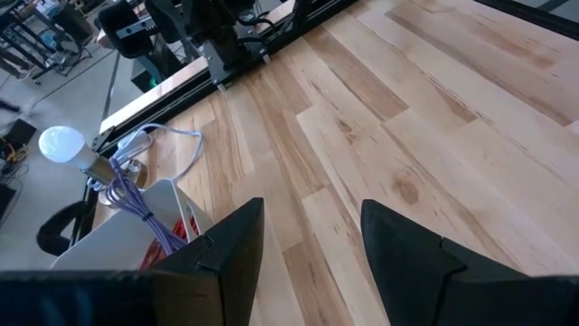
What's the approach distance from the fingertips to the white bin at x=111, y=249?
8.9 inches

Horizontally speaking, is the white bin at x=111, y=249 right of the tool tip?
No

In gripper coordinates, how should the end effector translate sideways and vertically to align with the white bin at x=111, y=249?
Left: 9.8 inches, down: 7.1 inches

